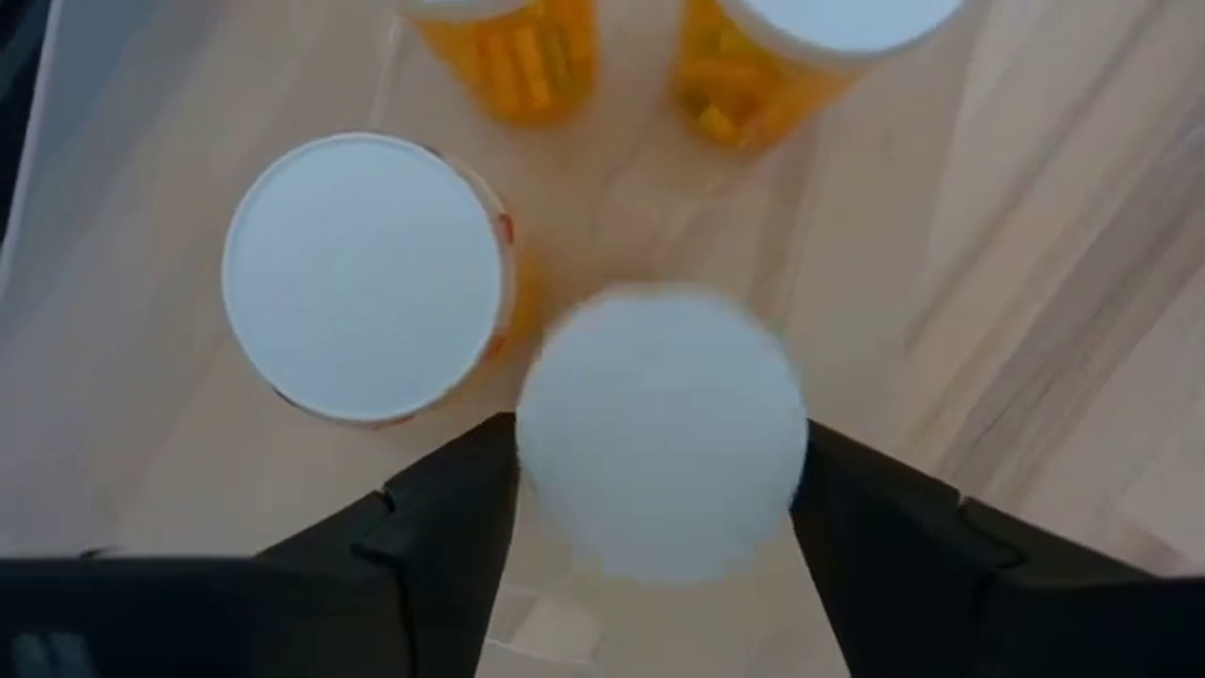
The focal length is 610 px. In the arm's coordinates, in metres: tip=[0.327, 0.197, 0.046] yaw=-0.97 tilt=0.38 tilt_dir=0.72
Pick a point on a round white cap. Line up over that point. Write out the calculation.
Round white cap: pixel (658, 452)
Where the gripper would land: (663, 451)
Error right in the image ~ -0.001 m
Error up in the image ~ 0.002 m
Image right, in the arm's axes = (cos(yaw), sin(yaw)) = (cos(-0.97), sin(-0.97)) = (0.565, -0.825)
Image up, in the arm's axes = (-sin(yaw), cos(yaw)) = (0.825, 0.565)
Move = error right * image right + error up * image up = -0.001 * (0.565, -0.825) + 0.002 * (0.825, 0.565) = (0.001, 0.002) m
Target = tip + move = (0.327, 0.197) + (0.001, 0.002) = (0.328, 0.199) m
Distance to move = sqrt(0.001**2 + 0.002**2) = 0.002 m
Lined up to begin with (within 0.02 m)? 0.002 < 0.02, so yes
